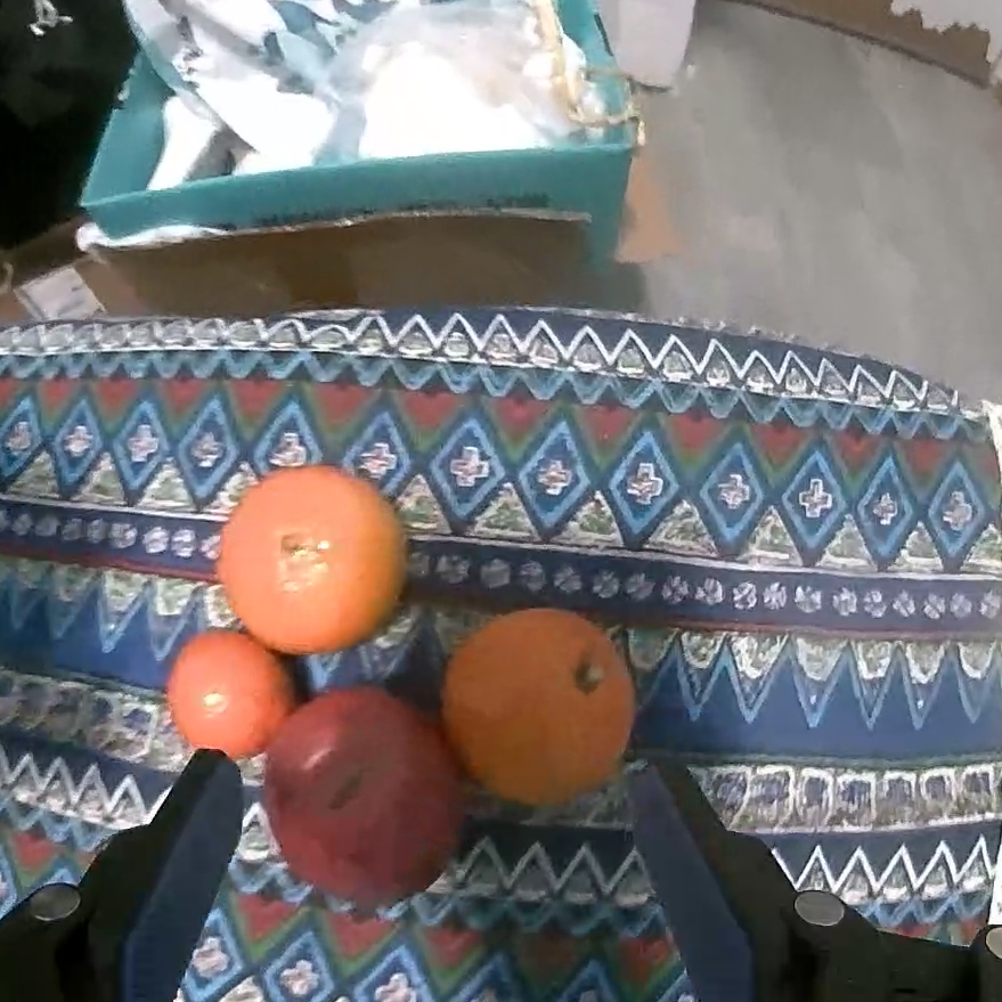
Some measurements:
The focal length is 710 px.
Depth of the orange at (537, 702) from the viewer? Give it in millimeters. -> Estimated at 208 mm.
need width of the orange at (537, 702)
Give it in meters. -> Around 0.060 m across.
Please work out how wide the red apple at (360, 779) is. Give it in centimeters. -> About 6.1 cm, judging by the image.
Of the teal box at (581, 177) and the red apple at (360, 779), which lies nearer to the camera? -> The red apple, it seems.
